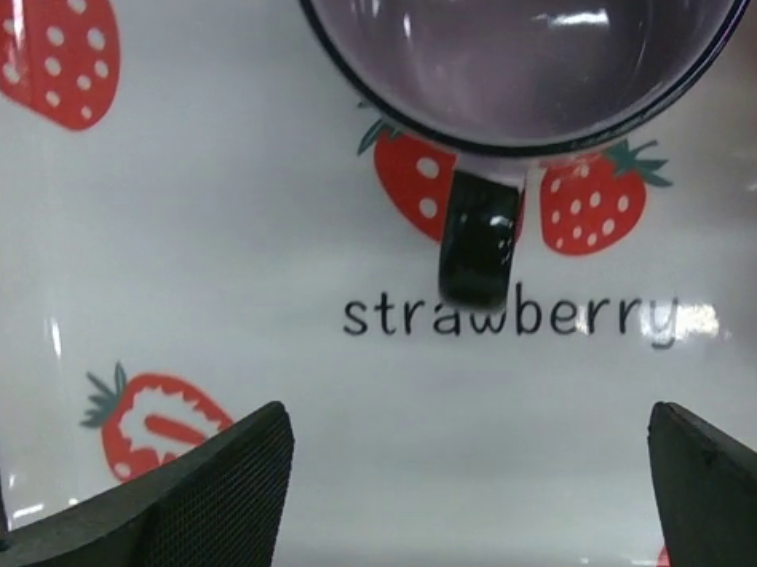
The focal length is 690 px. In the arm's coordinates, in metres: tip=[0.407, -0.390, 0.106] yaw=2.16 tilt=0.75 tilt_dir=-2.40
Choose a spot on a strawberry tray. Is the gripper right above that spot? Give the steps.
Strawberry tray: pixel (181, 237)
Going straight down, the gripper lands at: (502, 362)
Gap right in the image: about -0.106 m
Gap up in the image: about 0.040 m
Image right, in the arm's axes = (cos(yaw), sin(yaw)) = (cos(2.16), sin(2.16)) = (-0.556, 0.831)
Image up, in the arm's axes = (-sin(yaw), cos(yaw)) = (-0.831, -0.556)
Move = gap right * image right + gap up * image up = -0.106 * (-0.556, 0.831) + 0.040 * (-0.831, -0.556) = (0.026, -0.110) m
Goal = tip + move = (0.407, -0.390) + (0.026, -0.110) = (0.433, -0.500) m
Distance to move = sqrt(0.026^2 + (-0.110)^2) = 0.113 m
Lined up (within 0.02 m)? 0.113 >= 0.02, so no
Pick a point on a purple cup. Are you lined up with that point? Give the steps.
Purple cup: pixel (524, 31)
Going straight down, the gripper lands at: (502, 362)
Gap right in the image: about 0.007 m
Gap up in the image: about 0.100 m
Image right, in the arm's axes = (cos(yaw), sin(yaw)) = (cos(2.16), sin(2.16)) = (-0.556, 0.831)
Image up, in the arm's axes = (-sin(yaw), cos(yaw)) = (-0.831, -0.556)
Move = gap right * image right + gap up * image up = 0.007 * (-0.556, 0.831) + 0.100 * (-0.831, -0.556) = (-0.087, -0.050) m
Goal = tip + move = (0.407, -0.390) + (-0.087, -0.050) = (0.320, -0.440) m
Distance to move = sqrt((-0.087)^2 + (-0.050)^2) = 0.100 m
Lined up (within 0.02 m)? 0.100 >= 0.02, so no
